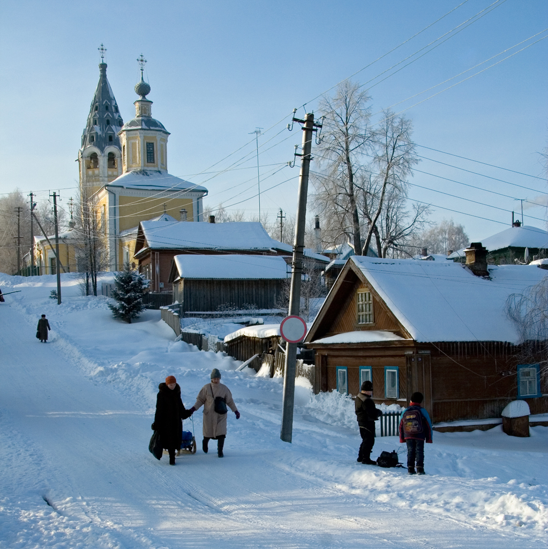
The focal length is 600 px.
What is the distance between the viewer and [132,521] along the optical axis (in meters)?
7.05

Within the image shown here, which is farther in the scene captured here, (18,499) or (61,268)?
(61,268)

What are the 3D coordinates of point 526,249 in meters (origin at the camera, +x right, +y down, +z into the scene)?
(14.70, -1.45, 35.03)

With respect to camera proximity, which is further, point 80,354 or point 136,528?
point 80,354

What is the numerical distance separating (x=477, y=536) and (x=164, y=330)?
2931 centimetres

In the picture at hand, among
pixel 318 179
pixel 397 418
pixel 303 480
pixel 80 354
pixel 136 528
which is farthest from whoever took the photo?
pixel 318 179

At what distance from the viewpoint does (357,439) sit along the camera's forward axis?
15719 mm

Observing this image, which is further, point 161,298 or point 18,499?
point 161,298

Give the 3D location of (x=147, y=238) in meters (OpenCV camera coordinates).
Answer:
(-9.34, -2.63, 44.53)

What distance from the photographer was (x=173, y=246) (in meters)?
44.0

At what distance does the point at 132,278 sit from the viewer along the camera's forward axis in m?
37.3

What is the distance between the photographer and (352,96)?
125 feet

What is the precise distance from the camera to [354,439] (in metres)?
15.5

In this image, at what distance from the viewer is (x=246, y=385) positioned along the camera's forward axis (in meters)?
22.0

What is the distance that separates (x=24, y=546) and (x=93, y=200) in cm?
6345

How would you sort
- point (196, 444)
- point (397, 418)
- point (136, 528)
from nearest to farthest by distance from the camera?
point (136, 528) < point (196, 444) < point (397, 418)

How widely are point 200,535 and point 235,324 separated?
86.6 ft

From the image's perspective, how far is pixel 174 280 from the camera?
133 feet

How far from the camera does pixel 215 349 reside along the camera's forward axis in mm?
28797

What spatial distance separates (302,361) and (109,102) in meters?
65.4

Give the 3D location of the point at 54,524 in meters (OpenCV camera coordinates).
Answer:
(-2.49, 2.84, 6.86)

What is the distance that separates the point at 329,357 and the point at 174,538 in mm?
15430

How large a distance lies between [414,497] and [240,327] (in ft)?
81.2
